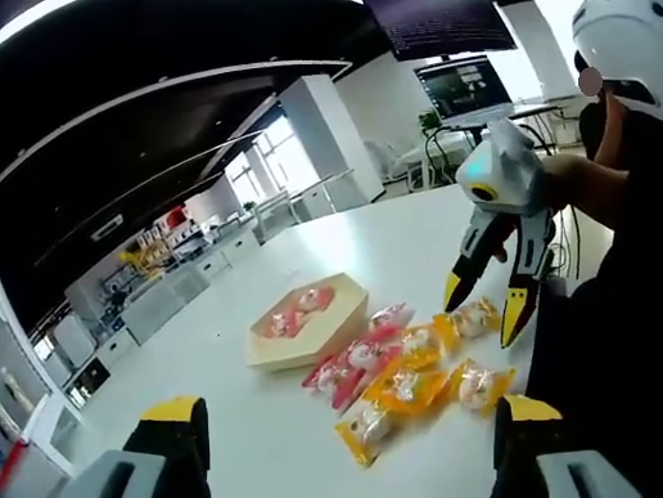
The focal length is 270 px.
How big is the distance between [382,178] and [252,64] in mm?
2812

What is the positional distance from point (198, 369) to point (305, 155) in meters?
4.991

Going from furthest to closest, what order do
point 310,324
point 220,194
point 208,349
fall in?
1. point 220,194
2. point 208,349
3. point 310,324

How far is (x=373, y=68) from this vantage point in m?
4.100

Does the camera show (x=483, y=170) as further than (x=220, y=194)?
No

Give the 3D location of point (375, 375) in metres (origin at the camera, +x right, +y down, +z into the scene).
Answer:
(0.044, 0.128, 0.253)

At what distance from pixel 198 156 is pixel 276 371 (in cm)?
565.8

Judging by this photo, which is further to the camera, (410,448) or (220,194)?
(220,194)

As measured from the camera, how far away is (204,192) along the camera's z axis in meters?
5.988

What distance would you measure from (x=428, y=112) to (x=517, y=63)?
2063mm

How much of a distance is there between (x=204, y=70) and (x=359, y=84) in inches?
118.46

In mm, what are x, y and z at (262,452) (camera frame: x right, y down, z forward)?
(-78, 212, 222)

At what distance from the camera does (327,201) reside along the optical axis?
347.0 centimetres

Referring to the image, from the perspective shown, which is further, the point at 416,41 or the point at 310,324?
the point at 416,41

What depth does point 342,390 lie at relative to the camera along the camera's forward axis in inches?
9.72

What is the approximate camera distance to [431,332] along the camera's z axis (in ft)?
0.863

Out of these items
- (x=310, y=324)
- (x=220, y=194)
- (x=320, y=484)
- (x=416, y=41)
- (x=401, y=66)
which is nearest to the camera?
(x=320, y=484)

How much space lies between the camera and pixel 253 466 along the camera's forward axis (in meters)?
0.207

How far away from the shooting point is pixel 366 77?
4.262m

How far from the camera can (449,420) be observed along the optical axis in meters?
0.173

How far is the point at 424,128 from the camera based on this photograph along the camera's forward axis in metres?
2.580

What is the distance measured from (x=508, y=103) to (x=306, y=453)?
116.6 cm

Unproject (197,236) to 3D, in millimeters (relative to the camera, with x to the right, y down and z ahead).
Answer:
(-3354, -362, 6191)
